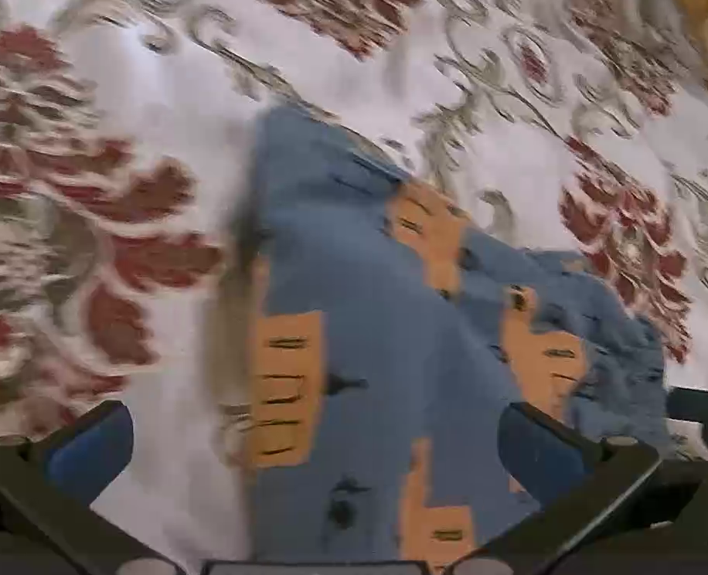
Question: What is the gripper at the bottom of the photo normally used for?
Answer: Grasping and holding objects

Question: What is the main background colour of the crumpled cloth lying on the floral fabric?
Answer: Blue

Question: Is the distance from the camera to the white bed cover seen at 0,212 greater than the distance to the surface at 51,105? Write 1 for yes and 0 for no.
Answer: 0

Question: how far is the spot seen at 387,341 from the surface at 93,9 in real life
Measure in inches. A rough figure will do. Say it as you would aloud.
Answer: nine inches

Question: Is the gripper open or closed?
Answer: Open

